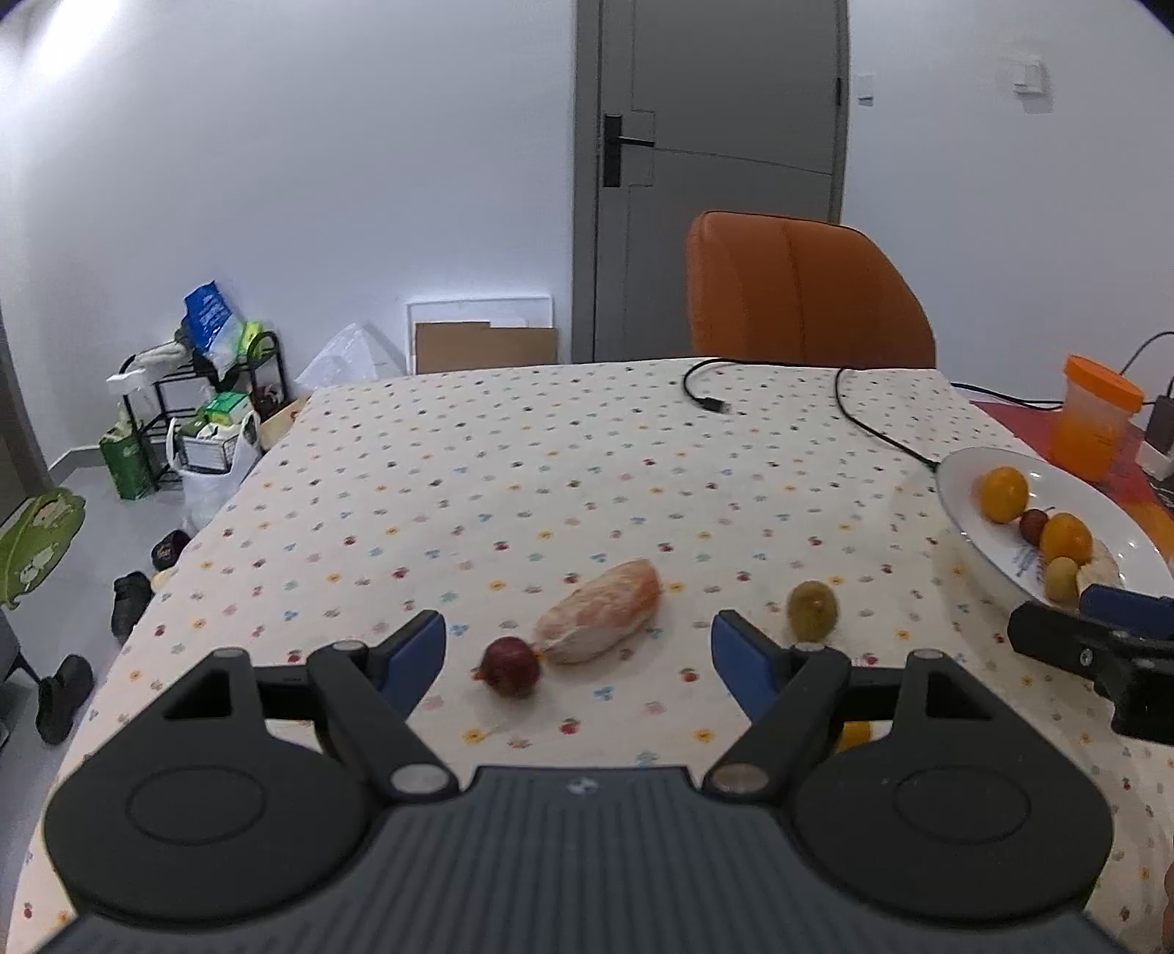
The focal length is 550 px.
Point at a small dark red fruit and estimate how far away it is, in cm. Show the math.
Location: (511, 671)
Opposite edges: (486, 647), (534, 685)
Size in the image = √((534 - 486)² + (685 - 647)²) = 61 px
Actual size ≈ 2.4 cm
Depth = focal length × actual size / size in the image = 550 × 2.4 / 61 = 21.6 cm
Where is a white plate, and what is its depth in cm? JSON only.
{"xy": [1004, 577], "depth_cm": 20.7}
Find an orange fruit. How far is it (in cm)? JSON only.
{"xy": [1004, 488], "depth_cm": 28.8}
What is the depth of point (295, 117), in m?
1.218
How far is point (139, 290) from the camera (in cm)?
141.3
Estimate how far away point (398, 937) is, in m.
0.034
